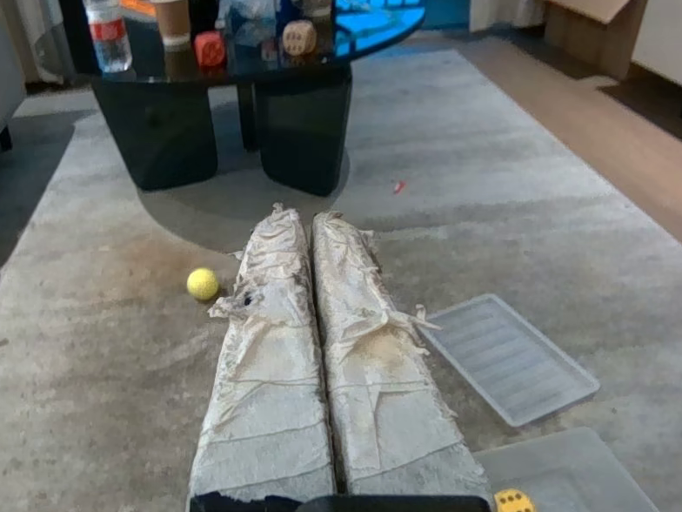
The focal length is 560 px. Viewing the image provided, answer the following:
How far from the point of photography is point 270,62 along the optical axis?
1061 millimetres

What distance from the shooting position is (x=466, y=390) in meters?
0.977

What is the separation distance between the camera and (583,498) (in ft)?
2.702

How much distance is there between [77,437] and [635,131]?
1.723 m

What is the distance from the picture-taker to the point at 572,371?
1014 millimetres

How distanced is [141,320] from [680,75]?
1689 millimetres

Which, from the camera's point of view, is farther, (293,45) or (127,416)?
(293,45)

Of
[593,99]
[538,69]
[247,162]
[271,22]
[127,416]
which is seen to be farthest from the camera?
[538,69]

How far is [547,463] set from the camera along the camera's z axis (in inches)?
34.23

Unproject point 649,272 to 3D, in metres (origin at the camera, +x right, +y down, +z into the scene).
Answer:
(0.615, 0.036, 1.237)

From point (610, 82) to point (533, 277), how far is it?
122.5cm

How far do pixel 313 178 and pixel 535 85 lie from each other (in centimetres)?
106.7

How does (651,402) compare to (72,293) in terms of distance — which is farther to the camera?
(72,293)

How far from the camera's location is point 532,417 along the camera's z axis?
936 mm

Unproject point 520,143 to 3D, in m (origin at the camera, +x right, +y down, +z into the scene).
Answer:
(0.512, -0.326, 1.737)

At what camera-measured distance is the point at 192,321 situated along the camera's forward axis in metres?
1.109

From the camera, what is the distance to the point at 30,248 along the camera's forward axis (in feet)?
4.319

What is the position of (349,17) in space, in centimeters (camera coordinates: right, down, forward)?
(1.4, -53.7, 129.7)

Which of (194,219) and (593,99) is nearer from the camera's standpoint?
(194,219)

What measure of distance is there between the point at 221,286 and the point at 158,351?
0.210 metres

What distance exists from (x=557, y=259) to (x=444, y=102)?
0.911 m

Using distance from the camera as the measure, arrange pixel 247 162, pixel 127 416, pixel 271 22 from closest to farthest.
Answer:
1. pixel 127 416
2. pixel 271 22
3. pixel 247 162

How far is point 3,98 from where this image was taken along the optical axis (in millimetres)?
1576
